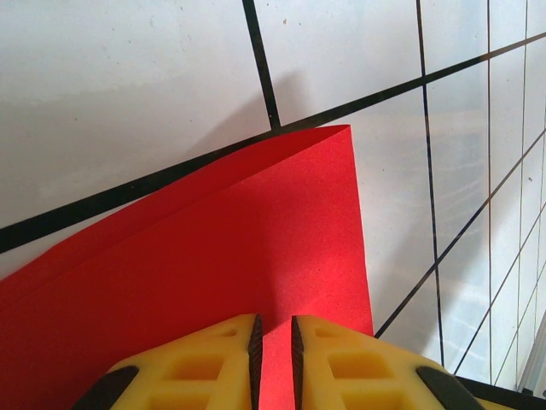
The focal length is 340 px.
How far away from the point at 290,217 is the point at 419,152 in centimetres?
10.2

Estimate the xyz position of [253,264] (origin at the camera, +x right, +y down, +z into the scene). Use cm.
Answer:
(-0.4, 1.4, 8.4)

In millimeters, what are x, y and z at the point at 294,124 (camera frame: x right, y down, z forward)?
(7, -25, 102)

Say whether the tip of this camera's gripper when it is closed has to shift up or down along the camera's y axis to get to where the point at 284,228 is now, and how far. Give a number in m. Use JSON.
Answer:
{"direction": "up", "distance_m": 0.029}

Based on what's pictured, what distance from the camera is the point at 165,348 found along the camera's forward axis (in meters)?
0.071

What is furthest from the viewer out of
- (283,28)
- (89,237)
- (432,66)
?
(432,66)

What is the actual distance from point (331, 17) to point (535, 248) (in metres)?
0.436

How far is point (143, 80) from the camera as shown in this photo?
0.230ft

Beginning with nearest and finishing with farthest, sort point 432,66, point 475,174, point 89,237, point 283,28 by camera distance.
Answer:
point 89,237 → point 283,28 → point 432,66 → point 475,174

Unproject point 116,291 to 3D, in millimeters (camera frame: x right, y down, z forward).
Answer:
(-29, 16, 64)

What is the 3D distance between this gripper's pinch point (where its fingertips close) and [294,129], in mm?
58

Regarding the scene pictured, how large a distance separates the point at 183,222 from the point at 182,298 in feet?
0.055

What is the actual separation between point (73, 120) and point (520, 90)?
0.340 meters

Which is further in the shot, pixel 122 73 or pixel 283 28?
pixel 283 28

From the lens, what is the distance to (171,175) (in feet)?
0.253

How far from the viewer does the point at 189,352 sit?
70 millimetres

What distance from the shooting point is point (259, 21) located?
8.9 centimetres

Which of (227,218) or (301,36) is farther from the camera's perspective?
(301,36)

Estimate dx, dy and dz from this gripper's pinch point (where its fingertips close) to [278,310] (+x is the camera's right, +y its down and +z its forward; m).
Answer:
(0.001, -0.005, 0.000)

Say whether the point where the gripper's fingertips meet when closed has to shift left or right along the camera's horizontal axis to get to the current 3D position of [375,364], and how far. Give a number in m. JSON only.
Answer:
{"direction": "right", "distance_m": 0.020}

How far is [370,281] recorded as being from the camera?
14.2cm

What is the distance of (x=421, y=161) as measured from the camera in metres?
0.164

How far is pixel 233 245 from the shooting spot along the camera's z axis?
3.10 inches

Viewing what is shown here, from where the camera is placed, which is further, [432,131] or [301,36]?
[432,131]

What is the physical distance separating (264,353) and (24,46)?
88 mm

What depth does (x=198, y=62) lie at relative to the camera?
7.8 centimetres
